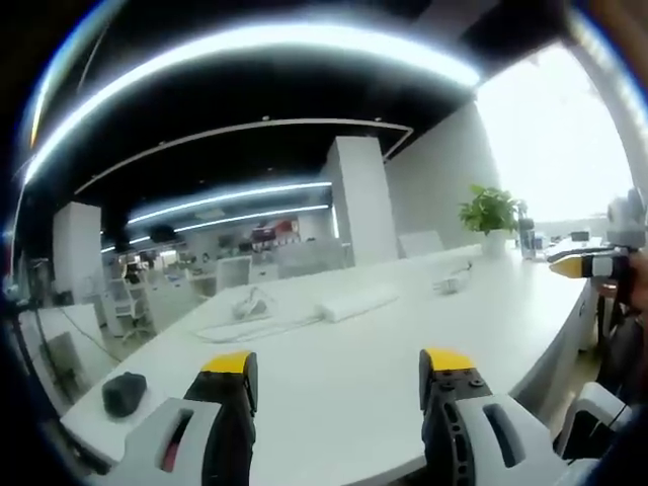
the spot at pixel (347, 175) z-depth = 2.9 m
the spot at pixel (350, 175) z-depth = 2.9 m
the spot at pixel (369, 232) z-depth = 3.0 m
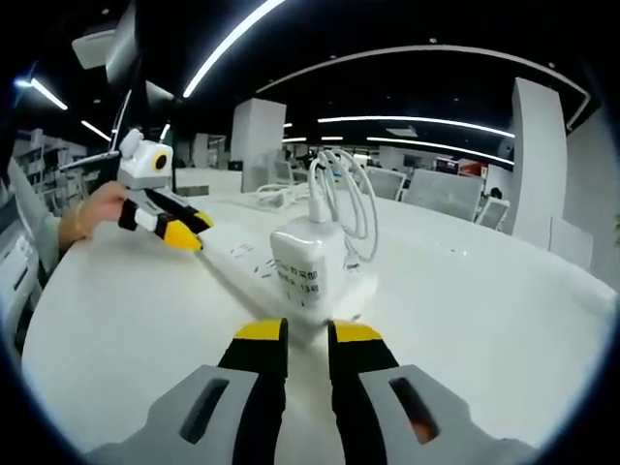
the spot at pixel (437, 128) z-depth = 3.7 m
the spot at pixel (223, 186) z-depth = 2.0 m
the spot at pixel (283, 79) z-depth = 3.2 m
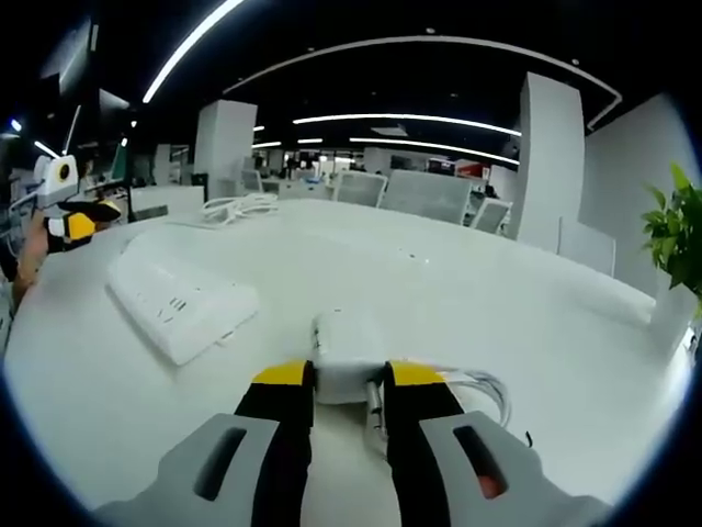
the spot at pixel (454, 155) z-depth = 4.3 m
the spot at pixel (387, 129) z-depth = 4.4 m
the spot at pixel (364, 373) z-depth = 0.1 m
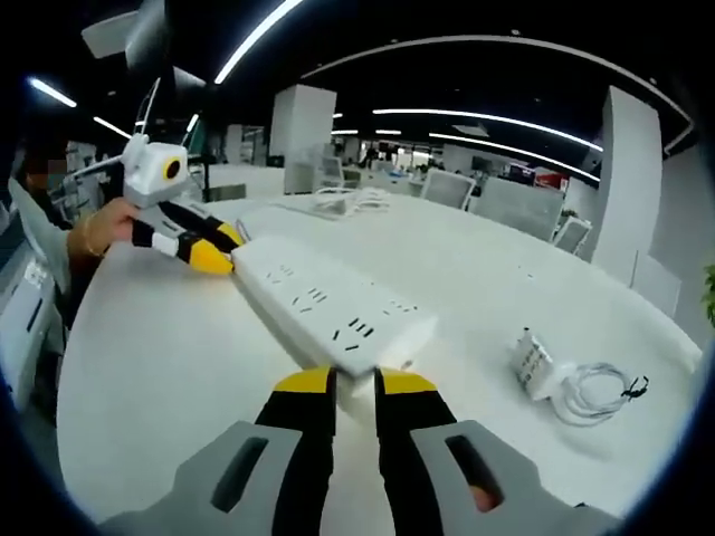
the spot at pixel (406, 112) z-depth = 4.2 m
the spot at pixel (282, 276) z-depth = 0.2 m
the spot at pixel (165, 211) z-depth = 0.2 m
